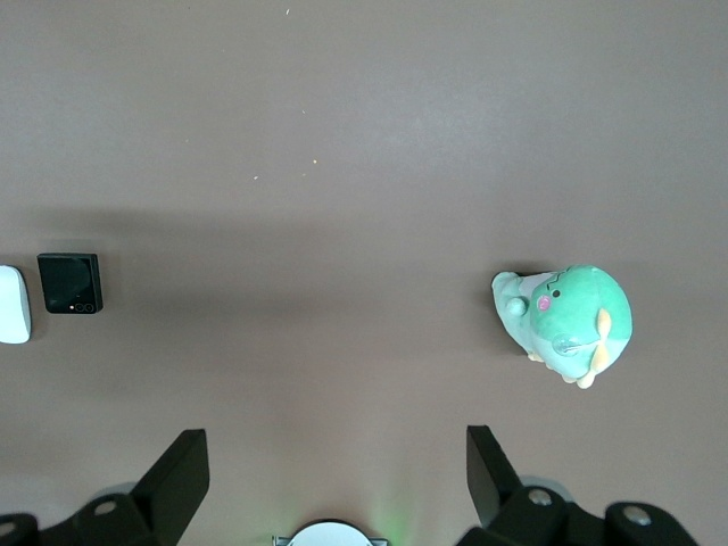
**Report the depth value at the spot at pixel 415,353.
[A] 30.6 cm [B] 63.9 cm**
[B]

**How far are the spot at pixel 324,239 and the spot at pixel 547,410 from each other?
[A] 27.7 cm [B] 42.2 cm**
[B]

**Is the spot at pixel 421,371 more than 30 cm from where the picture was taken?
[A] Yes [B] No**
[A]

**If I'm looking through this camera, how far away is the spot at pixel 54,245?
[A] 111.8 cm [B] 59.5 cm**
[B]

